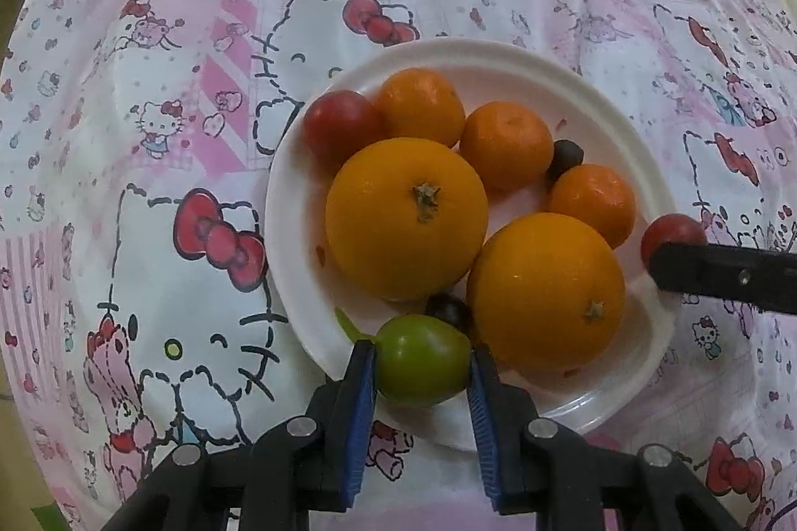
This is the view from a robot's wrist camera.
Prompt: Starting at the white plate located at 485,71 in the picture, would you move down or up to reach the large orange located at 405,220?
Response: down

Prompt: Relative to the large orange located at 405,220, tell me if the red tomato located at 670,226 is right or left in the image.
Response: right

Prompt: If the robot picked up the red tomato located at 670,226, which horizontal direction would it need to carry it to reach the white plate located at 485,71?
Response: left

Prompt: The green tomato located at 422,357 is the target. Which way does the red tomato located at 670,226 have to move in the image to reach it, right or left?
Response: left

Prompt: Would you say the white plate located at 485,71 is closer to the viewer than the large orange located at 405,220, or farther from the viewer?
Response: farther

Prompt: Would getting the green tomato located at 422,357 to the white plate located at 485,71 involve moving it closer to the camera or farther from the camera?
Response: farther

